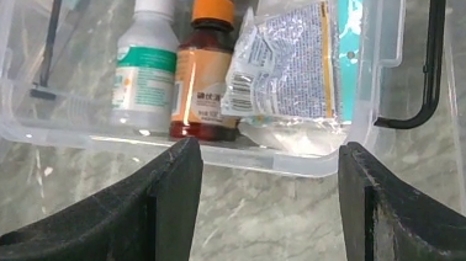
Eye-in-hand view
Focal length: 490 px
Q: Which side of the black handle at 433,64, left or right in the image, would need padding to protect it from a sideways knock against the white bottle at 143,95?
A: Left.
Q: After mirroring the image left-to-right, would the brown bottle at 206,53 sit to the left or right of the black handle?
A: Right.
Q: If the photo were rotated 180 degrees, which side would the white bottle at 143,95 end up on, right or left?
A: Right.
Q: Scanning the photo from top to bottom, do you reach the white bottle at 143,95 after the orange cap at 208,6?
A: Yes.
